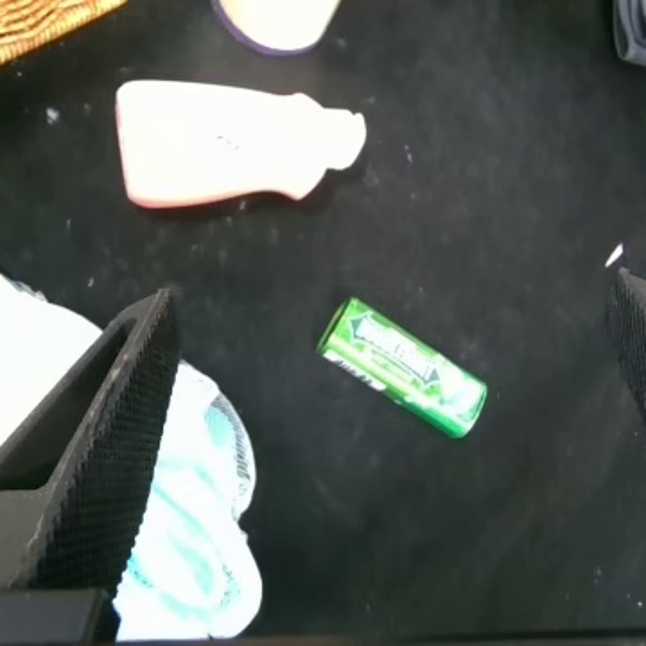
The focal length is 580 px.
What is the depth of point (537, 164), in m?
0.352
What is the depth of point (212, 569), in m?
0.153
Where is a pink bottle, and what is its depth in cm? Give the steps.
Position in the image: (219, 142)
Edge pixels: (121, 144), (363, 144)
Apparent size = 363 - 121 = 242 px
True size ≈ 11.3 cm
Distance = focal length × true size / apparent size = 580 × 11.3 / 242 = 27.1 cm
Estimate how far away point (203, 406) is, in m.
0.162
